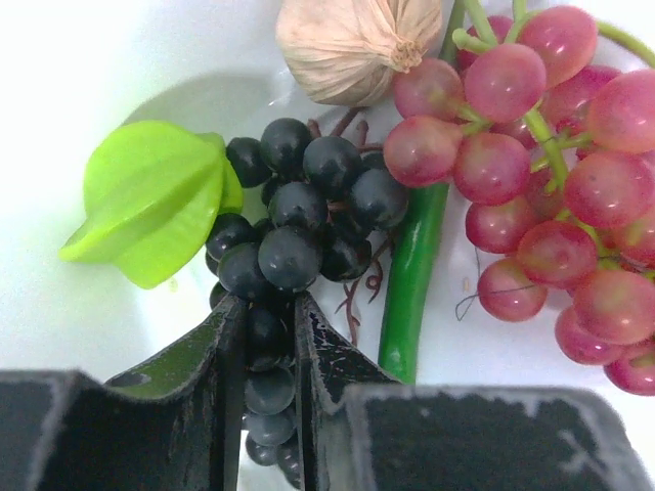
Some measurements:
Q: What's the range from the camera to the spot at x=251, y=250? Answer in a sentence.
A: The distance between the lens and the spot at x=251, y=250 is 13.9 centimetres.
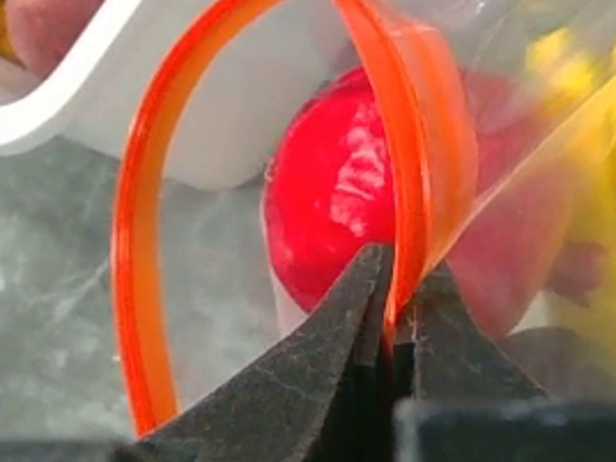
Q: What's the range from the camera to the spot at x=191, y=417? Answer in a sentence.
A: The distance between the lens and the spot at x=191, y=417 is 8.8 centimetres.
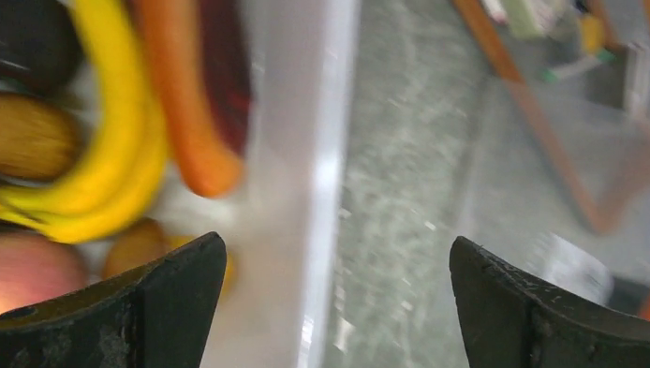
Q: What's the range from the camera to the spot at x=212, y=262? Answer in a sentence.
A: The distance between the lens and the spot at x=212, y=262 is 13.8 centimetres.
